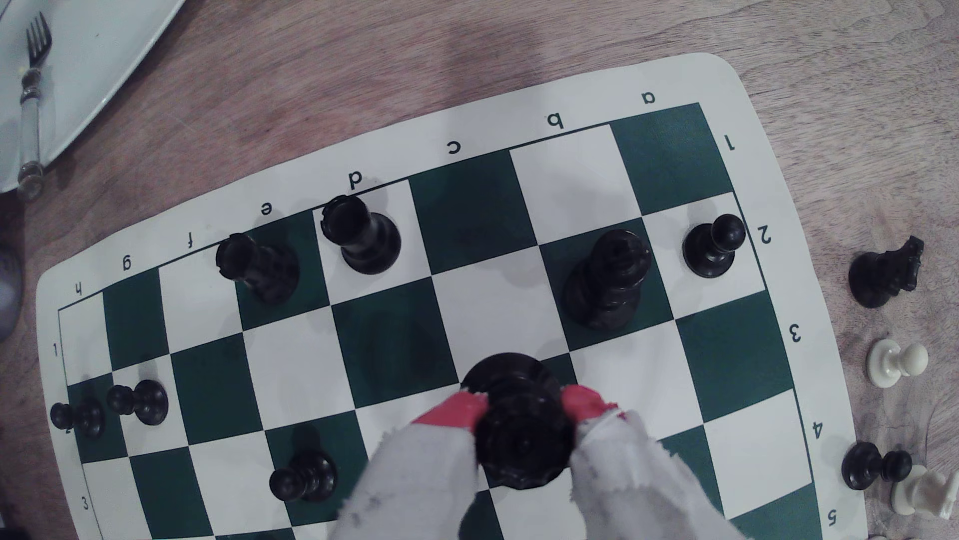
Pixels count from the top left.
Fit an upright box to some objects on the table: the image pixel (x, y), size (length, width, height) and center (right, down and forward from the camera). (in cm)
white chess piece: [887, 362]; [1.8, 1.4, 3.0]; [14.8, 3.3, 17.2] cm

